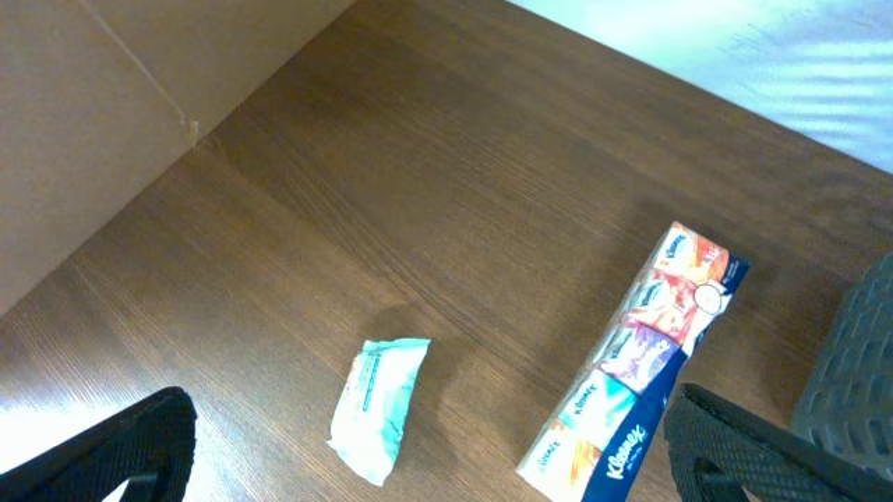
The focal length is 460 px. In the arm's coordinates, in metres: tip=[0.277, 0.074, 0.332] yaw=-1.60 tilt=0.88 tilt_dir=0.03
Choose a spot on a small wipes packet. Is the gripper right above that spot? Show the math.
Small wipes packet: pixel (373, 403)
Going straight down, the gripper lands at: (469, 447)
Offset right in the picture ≈ -0.081 m
Offset up in the picture ≈ 0.033 m
Picture right, in the arm's axes = (cos(yaw), sin(yaw)) = (cos(-1.60), sin(-1.60)) = (-0.029, -1.000)
Picture up, in the arm's axes = (-sin(yaw), cos(yaw)) = (1.000, -0.029)
Move = offset right · picture right + offset up · picture up = -0.081 · (-0.029, -1.000) + 0.033 · (1.000, -0.029) = (0.035, 0.080) m
Target = tip + move = (0.277, 0.074) + (0.035, 0.080) = (0.312, 0.154) m
Length of the move = √(0.035² + 0.080²) = 0.087 m
Lined up (within 0.02 m)? 0.087 ≥ 0.02, so no
